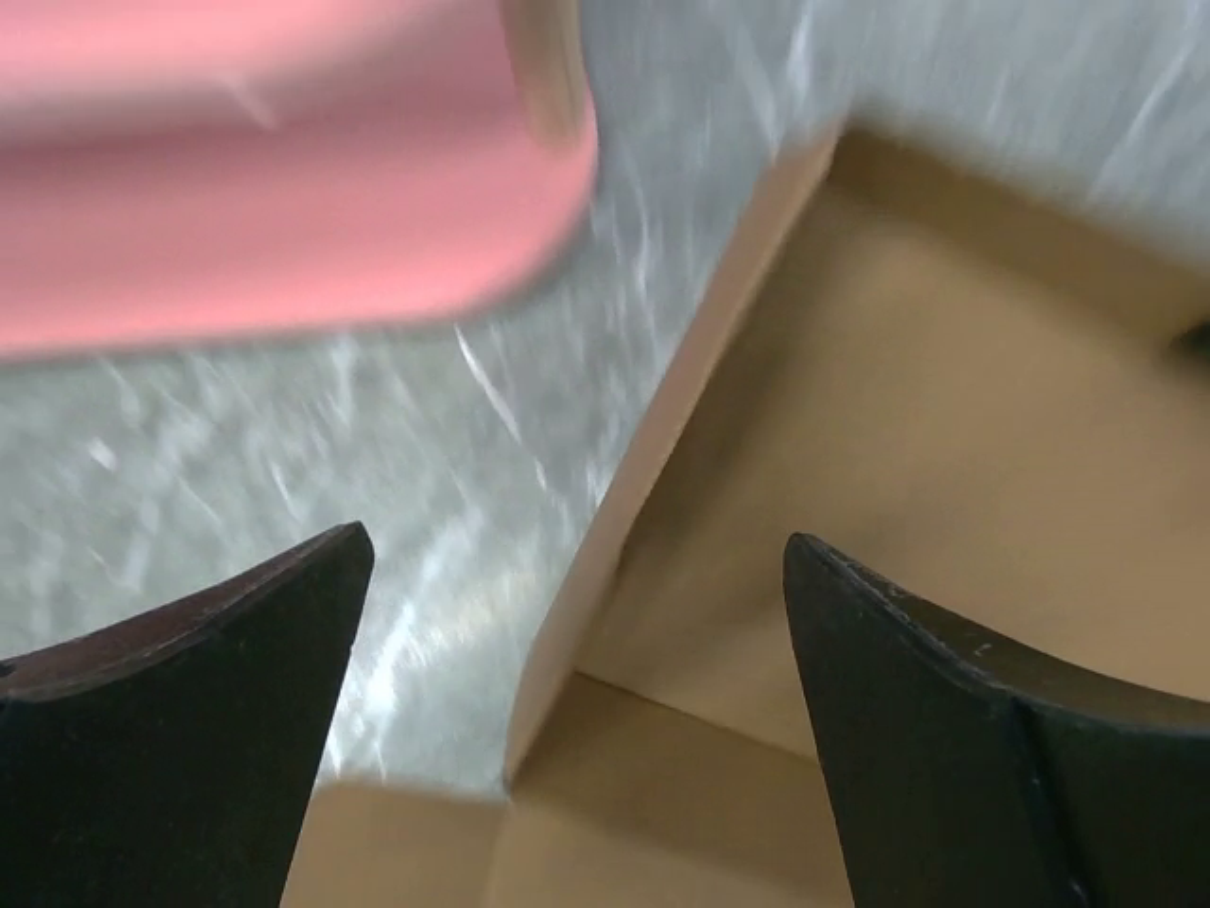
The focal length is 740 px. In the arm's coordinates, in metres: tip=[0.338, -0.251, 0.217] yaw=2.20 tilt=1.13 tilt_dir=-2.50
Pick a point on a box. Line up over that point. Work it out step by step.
Box: pixel (927, 377)
Spot straight below the gripper: (595, 604)
Gap right in the picture ≈ 0.105 m
Gap up in the picture ≈ 0.063 m
Picture right, in the arm's axes = (cos(yaw), sin(yaw)) = (cos(2.20), sin(2.20)) = (-0.589, 0.808)
Picture up, in the arm's axes = (-sin(yaw), cos(yaw)) = (-0.808, -0.589)
Move = gap right × picture right + gap up × picture up = 0.105 × (-0.589, 0.808) + 0.063 × (-0.808, -0.589) = (-0.113, 0.048) m
Goal = tip + move = (0.338, -0.251) + (-0.113, 0.048) = (0.225, -0.203) m
Distance to move = √((-0.113)² + 0.048²) = 0.123 m
Already lined up (within 0.02 m)? 0.123 ≥ 0.02, so no
